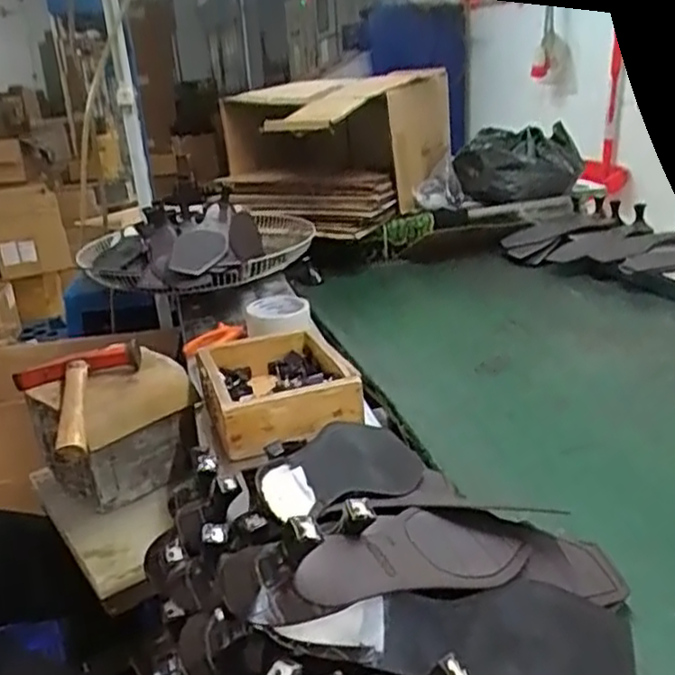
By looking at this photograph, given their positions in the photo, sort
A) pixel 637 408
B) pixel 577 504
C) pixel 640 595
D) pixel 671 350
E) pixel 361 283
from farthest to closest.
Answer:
pixel 361 283
pixel 671 350
pixel 637 408
pixel 577 504
pixel 640 595

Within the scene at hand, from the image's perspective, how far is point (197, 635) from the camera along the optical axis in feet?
1.442

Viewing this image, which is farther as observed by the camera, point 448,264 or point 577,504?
point 448,264

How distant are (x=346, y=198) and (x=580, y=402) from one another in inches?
34.97

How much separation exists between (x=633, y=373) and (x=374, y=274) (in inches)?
31.40

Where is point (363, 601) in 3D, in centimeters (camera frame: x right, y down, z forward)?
(1.4, 14.7, 39.9)

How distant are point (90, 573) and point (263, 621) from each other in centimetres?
49.4

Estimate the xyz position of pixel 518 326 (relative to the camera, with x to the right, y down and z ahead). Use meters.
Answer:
(0.281, -0.018, 1.111)

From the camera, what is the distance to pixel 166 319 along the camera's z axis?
1.507 meters

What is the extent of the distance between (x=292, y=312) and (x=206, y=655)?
2.007ft

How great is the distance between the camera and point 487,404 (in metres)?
0.870

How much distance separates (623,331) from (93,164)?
4.941ft

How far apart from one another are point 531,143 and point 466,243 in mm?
353

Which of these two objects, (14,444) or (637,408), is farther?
(14,444)

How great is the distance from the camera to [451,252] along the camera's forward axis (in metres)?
1.700

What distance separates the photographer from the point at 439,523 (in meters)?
0.492

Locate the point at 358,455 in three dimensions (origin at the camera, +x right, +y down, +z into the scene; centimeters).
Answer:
(1.7, 9.7, 58.8)

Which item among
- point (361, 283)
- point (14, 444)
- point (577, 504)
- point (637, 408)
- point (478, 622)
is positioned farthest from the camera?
point (361, 283)

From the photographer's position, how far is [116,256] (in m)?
1.369

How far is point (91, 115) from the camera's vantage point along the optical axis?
5.659ft

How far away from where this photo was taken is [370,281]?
5.180ft

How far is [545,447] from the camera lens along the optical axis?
0.739 meters

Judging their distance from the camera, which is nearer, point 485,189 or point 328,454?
point 328,454
